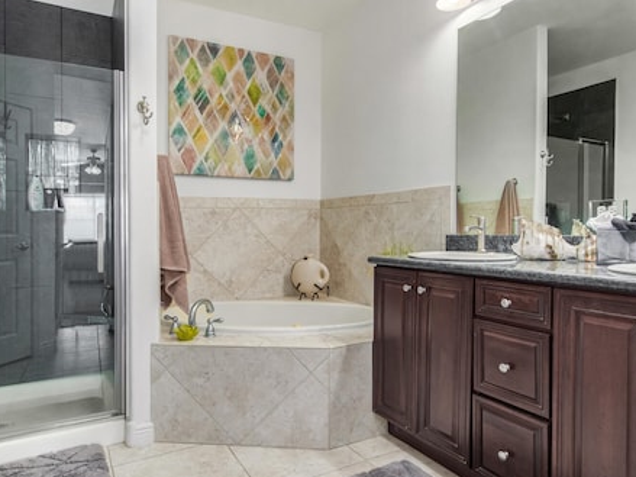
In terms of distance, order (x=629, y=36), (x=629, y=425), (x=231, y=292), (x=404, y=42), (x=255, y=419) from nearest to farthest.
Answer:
(x=629, y=425) < (x=629, y=36) < (x=255, y=419) < (x=404, y=42) < (x=231, y=292)

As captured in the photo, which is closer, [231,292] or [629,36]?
[629,36]

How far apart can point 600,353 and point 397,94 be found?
1.98m

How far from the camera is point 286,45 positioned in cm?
348

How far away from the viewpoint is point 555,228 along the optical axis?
6.51 ft

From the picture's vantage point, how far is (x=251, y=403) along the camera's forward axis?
7.08 ft

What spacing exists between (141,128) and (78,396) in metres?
1.38

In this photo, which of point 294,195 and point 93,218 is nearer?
point 93,218

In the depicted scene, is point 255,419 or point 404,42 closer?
point 255,419

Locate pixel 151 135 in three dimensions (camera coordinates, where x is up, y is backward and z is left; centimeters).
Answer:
(51, -216, 82)

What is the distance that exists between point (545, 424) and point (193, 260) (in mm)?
2397

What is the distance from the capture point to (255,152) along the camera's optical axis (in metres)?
3.36

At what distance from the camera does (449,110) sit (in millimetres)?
2470

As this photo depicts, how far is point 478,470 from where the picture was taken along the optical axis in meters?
1.73

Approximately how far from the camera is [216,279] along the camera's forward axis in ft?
10.6

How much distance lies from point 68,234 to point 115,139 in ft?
1.79

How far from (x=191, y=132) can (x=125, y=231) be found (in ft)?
4.01

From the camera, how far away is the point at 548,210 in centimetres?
206

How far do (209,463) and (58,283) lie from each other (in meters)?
1.18

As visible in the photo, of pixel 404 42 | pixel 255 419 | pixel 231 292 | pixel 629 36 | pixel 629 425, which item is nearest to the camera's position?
pixel 629 425

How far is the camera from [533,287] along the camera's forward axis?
1504mm

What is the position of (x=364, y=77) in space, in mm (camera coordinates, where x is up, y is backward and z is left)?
(1137, -3112, -324)

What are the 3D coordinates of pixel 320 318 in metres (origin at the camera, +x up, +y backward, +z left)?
(-0.57, -3.19, -0.02)
